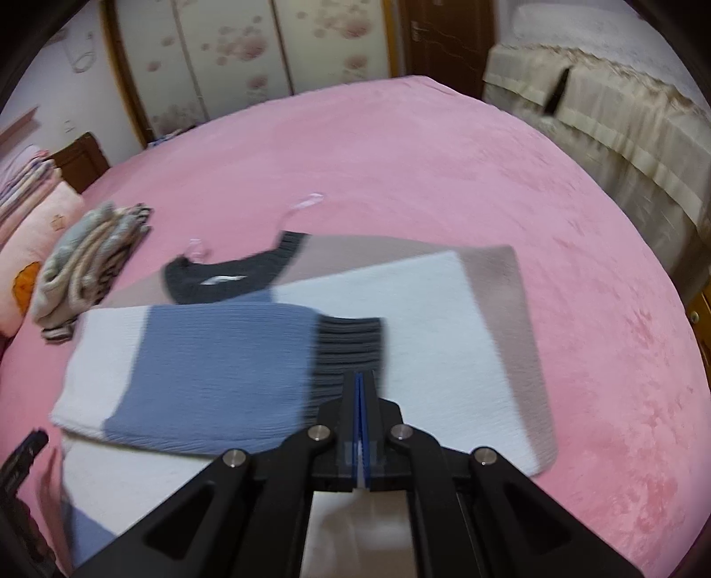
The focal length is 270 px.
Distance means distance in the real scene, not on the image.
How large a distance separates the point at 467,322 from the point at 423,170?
0.233 m

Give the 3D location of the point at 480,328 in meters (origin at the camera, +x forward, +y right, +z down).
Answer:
(0.165, 0.080, 0.014)

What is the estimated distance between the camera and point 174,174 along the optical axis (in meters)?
0.554

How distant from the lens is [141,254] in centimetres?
32.9

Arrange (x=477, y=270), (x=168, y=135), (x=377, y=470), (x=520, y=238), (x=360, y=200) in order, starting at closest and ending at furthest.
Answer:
(x=377, y=470)
(x=477, y=270)
(x=520, y=238)
(x=360, y=200)
(x=168, y=135)

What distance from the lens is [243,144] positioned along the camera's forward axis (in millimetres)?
548

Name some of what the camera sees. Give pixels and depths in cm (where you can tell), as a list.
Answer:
- pink bed (400,155): 34.5 cm
- small knit sweater (444,311): 17.6 cm
- beige covered sofa (622,124)

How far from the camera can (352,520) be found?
116 mm

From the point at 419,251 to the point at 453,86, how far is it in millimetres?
2767

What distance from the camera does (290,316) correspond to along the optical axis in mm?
187

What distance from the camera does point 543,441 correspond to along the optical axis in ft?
0.384

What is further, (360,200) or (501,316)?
(360,200)

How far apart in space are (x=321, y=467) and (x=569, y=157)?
0.557 meters

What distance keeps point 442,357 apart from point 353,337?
57 mm

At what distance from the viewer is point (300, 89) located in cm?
144.1

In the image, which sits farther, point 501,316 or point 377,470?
point 501,316

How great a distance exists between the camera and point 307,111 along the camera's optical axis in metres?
0.662

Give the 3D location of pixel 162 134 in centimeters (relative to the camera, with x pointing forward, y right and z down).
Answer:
(151.6, -166.5, -146.5)
